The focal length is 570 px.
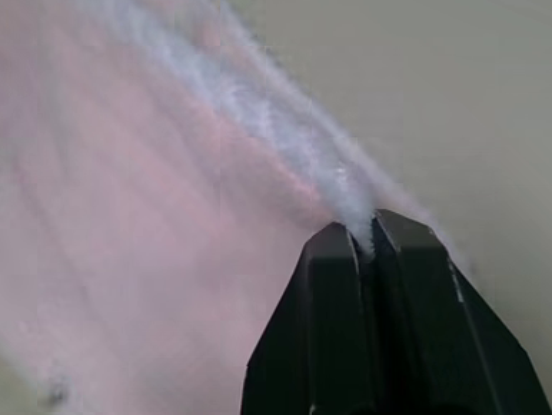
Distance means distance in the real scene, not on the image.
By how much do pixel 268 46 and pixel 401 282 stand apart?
19.0cm

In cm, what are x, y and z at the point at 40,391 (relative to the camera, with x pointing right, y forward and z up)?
(-6.3, 15.5, -5.0)

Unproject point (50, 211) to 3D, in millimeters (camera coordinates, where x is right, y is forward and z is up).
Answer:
(-68, 175, -1)

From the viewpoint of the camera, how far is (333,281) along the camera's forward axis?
0.232ft

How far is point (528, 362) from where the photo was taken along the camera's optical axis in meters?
0.062

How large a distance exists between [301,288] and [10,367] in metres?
0.120

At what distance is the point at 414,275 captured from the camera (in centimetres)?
6.9

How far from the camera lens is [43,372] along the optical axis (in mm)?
157

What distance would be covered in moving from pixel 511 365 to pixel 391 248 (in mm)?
21

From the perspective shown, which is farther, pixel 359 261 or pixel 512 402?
pixel 359 261

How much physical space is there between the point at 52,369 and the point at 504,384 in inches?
5.22

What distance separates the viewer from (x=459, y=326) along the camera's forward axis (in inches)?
2.48

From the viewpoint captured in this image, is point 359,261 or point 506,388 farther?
point 359,261

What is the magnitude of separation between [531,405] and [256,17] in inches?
8.90

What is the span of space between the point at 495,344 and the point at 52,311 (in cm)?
13.5

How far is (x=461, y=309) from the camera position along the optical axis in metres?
0.065

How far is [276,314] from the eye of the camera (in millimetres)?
70

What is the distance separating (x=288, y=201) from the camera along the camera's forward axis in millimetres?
102

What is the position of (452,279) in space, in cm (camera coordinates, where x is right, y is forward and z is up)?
(2.2, 6.9, -0.9)

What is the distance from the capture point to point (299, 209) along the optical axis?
0.099 metres
